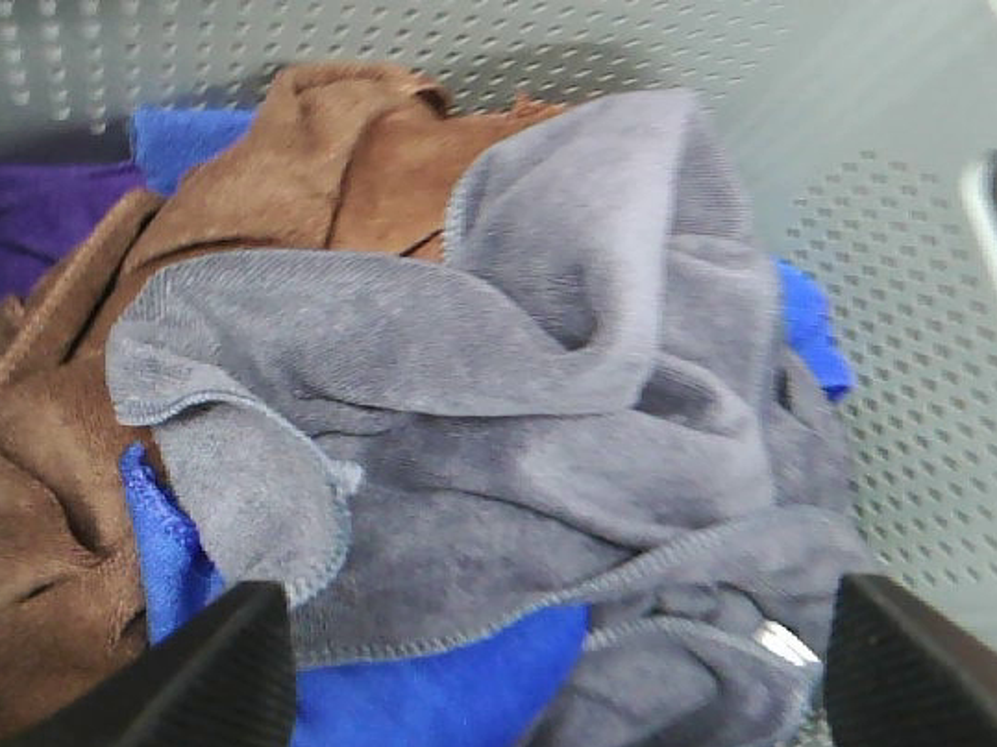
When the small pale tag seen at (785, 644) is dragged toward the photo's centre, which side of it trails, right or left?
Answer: right
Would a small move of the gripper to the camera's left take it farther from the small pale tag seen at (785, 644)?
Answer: yes
